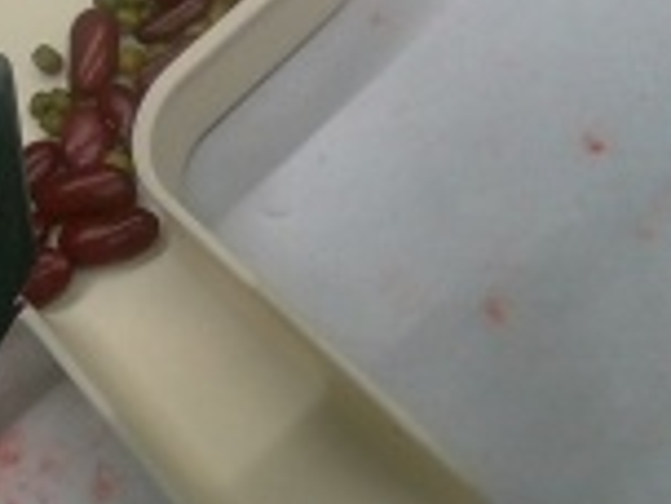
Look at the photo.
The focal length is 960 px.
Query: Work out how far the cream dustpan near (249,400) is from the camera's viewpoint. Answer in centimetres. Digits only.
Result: 13.7
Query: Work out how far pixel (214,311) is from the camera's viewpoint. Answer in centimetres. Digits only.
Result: 14.3
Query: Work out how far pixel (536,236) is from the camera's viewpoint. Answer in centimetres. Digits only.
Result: 13.8
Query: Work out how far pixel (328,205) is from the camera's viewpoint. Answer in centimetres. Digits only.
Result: 14.6
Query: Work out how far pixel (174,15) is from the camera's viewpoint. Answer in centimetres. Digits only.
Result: 15.9
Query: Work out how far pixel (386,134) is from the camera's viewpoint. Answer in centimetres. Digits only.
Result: 14.8
